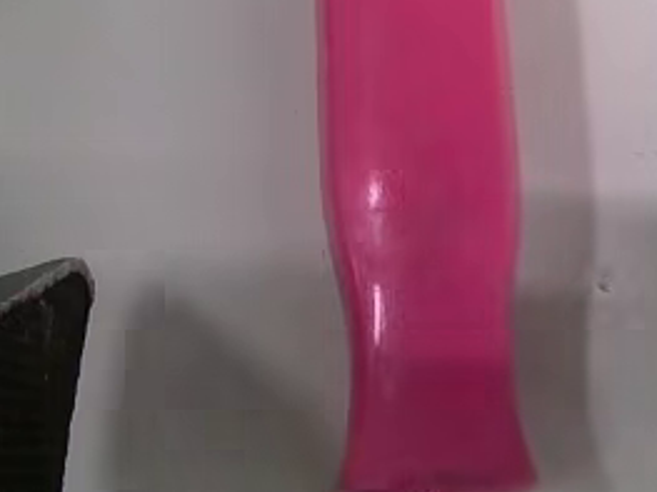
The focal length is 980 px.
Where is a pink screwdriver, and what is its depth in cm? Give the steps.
Pixel: (413, 238)
Endpoints: (339, 277), (513, 267)
Apparent span = √((513 − 339)² + (277 − 267)²) = 174 px
Actual span ≈ 1.7 cm
Distance = focal length × actual span ÷ apparent span = 980 × 1.7 ÷ 174 = 9.6 cm
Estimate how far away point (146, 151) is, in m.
0.118
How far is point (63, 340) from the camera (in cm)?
9.0
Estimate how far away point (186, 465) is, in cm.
10.5
